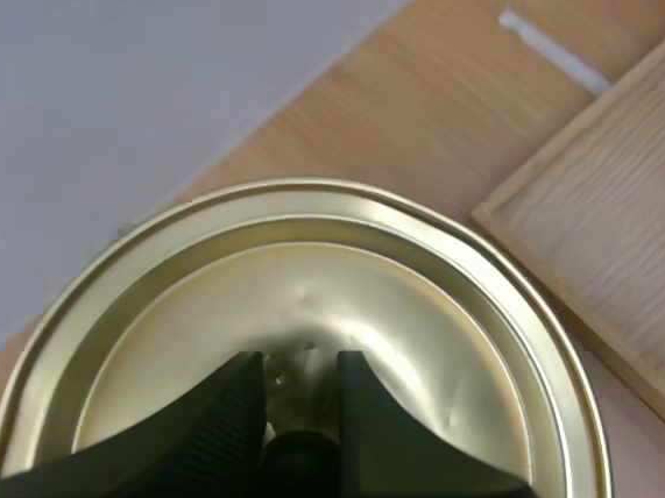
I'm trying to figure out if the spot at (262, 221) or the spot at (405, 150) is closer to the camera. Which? the spot at (262, 221)
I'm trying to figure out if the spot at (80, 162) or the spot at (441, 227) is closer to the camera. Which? the spot at (441, 227)
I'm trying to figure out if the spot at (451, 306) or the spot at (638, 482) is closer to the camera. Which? the spot at (451, 306)
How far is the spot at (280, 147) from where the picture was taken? about 33.6 centimetres
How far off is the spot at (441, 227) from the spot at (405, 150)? about 19.0 centimetres
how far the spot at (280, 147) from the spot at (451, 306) about 22.8 centimetres
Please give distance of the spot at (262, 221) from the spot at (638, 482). about 24.2 centimetres
